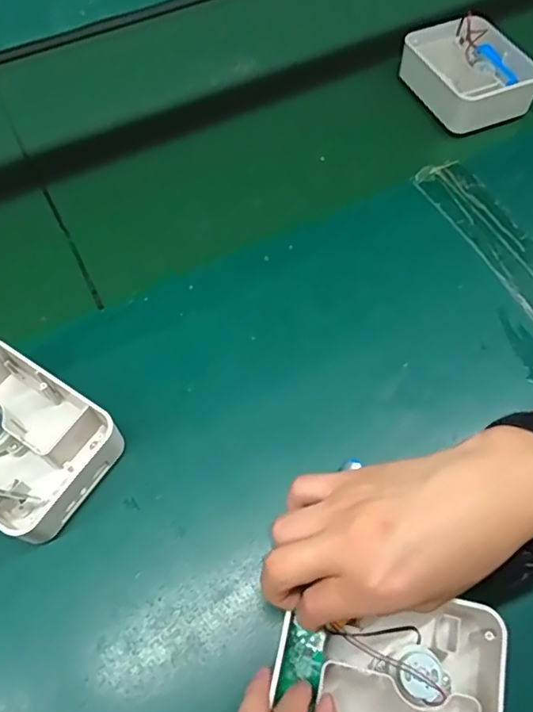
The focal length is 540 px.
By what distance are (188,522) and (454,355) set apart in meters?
0.251

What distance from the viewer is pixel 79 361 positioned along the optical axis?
0.432m

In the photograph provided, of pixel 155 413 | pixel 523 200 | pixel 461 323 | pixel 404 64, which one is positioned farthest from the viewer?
pixel 404 64

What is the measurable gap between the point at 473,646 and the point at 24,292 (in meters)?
0.455

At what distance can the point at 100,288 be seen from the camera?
0.485 metres

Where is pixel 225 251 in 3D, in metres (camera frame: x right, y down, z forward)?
(-0.038, -0.094, 0.503)

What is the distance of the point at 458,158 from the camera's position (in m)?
0.552

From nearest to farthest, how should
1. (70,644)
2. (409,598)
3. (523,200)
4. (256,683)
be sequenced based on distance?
(409,598) < (256,683) < (70,644) < (523,200)

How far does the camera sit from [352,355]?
1.448ft

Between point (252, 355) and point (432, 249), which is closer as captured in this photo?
point (252, 355)

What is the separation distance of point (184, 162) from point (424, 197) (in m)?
0.244

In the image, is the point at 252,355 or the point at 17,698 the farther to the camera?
the point at 252,355

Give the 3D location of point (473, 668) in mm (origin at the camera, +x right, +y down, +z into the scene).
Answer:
(129, 194, 322)

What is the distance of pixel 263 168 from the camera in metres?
0.576

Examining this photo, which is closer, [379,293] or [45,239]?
[379,293]

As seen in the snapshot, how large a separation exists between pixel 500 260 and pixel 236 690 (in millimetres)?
405

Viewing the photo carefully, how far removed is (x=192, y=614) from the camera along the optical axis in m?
0.348

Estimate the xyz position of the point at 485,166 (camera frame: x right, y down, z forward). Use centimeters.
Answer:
(21.3, -18.2, 54.0)

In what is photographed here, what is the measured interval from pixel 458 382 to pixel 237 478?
7.58 inches

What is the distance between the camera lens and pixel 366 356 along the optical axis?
44.1cm

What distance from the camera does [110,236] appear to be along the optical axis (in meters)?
0.520

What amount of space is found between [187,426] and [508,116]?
1.531 ft

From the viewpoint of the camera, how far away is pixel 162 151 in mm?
580
